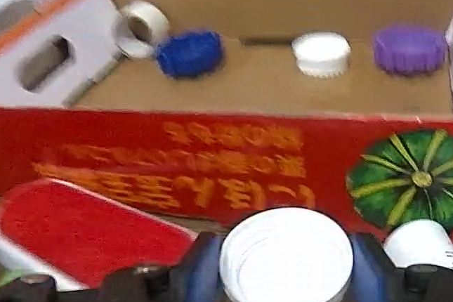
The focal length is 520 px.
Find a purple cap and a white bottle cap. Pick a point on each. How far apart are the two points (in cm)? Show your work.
Purple cap: pixel (404, 47), depth: about 37.0 cm
White bottle cap: pixel (286, 259), depth: about 13.6 cm
Offset across the image: about 12.4 cm
Depth offset = 37.0 - 13.6 = 23.4 cm
Total distance = sqrt(offset across the image^2 + depth offset^2) = sqrt(12.4^2 + 23.4^2) = 26.5 cm
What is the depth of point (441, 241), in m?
0.199
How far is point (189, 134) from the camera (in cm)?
22.5
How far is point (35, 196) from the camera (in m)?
0.248
